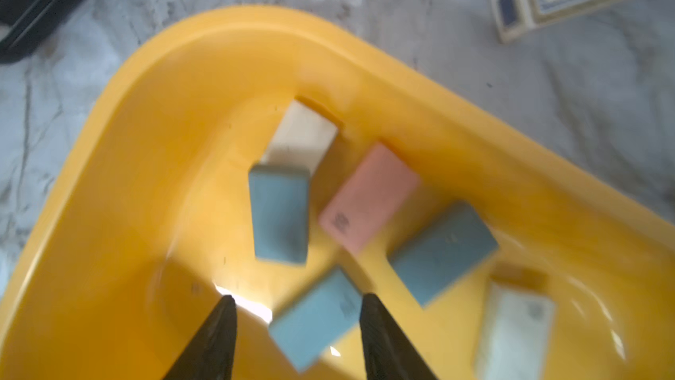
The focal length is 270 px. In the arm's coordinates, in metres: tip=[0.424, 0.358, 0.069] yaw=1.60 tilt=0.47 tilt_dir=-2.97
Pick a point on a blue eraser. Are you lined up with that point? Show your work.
Blue eraser: at (316, 322)
Spot straight below the gripper: (307, 267)
Error right in the image ≈ 0.004 m
Error up in the image ≈ -0.020 m
Image right, in the arm's axes = (cos(yaw), sin(yaw)) = (cos(1.60), sin(1.60)) = (-0.029, 1.000)
Image up, in the arm's axes = (-sin(yaw), cos(yaw)) = (-1.000, -0.029)
Move = error right × image right + error up × image up = 0.004 × (-0.029, 1.000) + (-0.020) × (-1.000, -0.029) = (0.020, 0.005) m
Target = tip + move = (0.424, 0.358) + (0.020, 0.005) = (0.444, 0.363) m
Length of the move = √(0.020² + 0.005²) = 0.021 m
Lined up (within 0.02 m)? 0.021 ≥ 0.02, so no
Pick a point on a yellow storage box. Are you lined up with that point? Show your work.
Yellow storage box: at (109, 167)
Spot straight below the gripper: (307, 267)
Error right in the image ≈ -0.056 m
Error up in the image ≈ 0.048 m
Image right, in the arm's axes = (cos(yaw), sin(yaw)) = (cos(1.60), sin(1.60)) = (-0.029, 1.000)
Image up, in the arm's axes = (-sin(yaw), cos(yaw)) = (-1.000, -0.029)
Move = error right × image right + error up × image up = -0.056 × (-0.029, 1.000) + 0.048 × (-1.000, -0.029) = (-0.046, -0.057) m
Target = tip + move = (0.424, 0.358) + (-0.046, -0.057) = (0.378, 0.301) m
Length of the move = √((-0.046)² + (-0.057)²) = 0.073 m
Lined up (within 0.02 m)? 0.073 ≥ 0.02, so no
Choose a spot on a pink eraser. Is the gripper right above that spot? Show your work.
Pink eraser: at (370, 200)
Spot straight below the gripper: (307, 267)
Error right in the image ≈ 0.028 m
Error up in the image ≈ 0.032 m
Image right, in the arm's axes = (cos(yaw), sin(yaw)) = (cos(1.60), sin(1.60)) = (-0.029, 1.000)
Image up, in the arm's axes = (-sin(yaw), cos(yaw)) = (-1.000, -0.029)
Move = error right × image right + error up × image up = 0.028 × (-0.029, 1.000) + 0.032 × (-1.000, -0.029) = (-0.033, 0.027) m
Target = tip + move = (0.424, 0.358) + (-0.033, 0.027) = (0.391, 0.385) m
Length of the move = √((-0.033)² + 0.027²) = 0.043 m
Lined up (within 0.02 m)? 0.043 ≥ 0.02, so no
